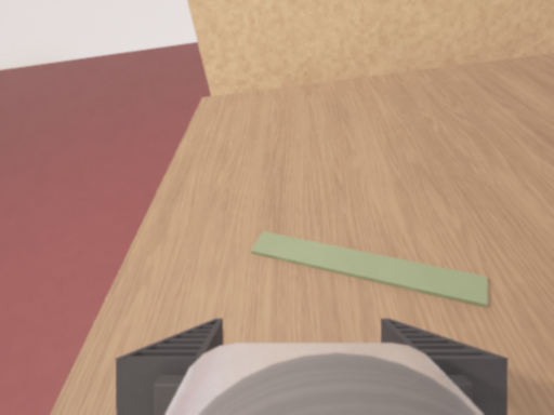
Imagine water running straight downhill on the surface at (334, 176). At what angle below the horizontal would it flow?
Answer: 0°.
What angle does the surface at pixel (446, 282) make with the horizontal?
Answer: 0°.
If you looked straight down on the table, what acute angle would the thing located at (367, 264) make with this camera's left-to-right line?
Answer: 24°.
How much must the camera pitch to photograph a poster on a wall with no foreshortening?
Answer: 38°.
